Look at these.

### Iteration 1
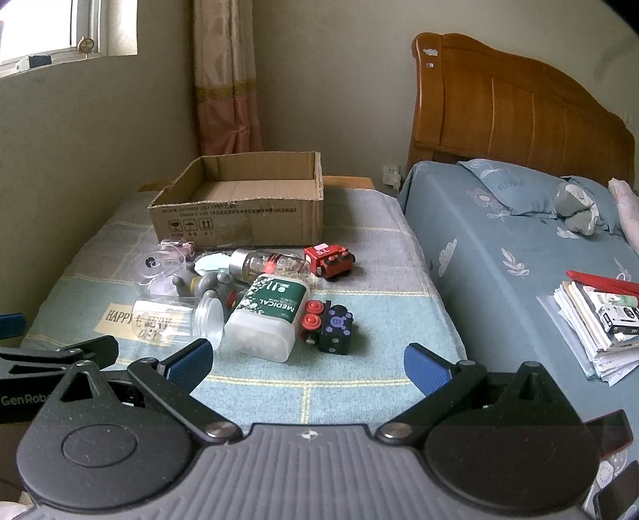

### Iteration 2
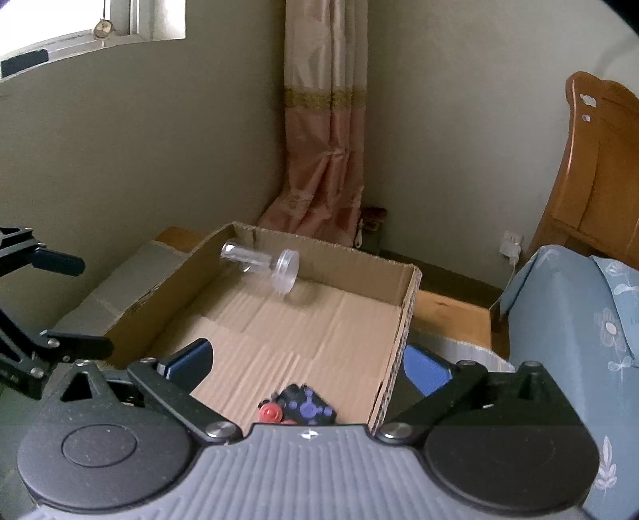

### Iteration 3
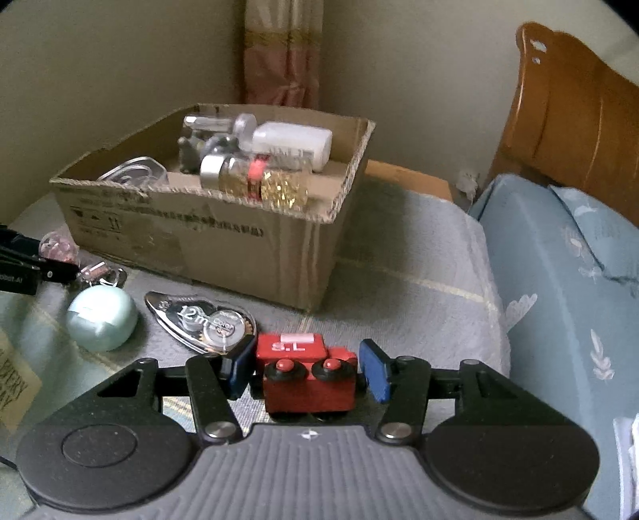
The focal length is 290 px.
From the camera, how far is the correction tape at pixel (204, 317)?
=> 7.1 inches.
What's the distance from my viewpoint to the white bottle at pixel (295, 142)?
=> 12.1 inches.
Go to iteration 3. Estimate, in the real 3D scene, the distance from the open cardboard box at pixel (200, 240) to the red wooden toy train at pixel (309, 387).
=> 4.5 inches.
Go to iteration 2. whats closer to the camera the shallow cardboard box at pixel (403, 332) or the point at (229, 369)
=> The shallow cardboard box at pixel (403, 332).
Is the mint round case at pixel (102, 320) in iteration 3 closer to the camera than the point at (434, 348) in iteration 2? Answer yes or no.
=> Yes.
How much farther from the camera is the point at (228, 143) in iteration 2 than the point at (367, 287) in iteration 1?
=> 11.5 inches.
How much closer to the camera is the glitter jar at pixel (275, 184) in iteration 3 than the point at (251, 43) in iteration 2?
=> 13.5 inches.
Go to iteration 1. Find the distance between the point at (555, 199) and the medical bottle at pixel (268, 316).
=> 45.3 inches.
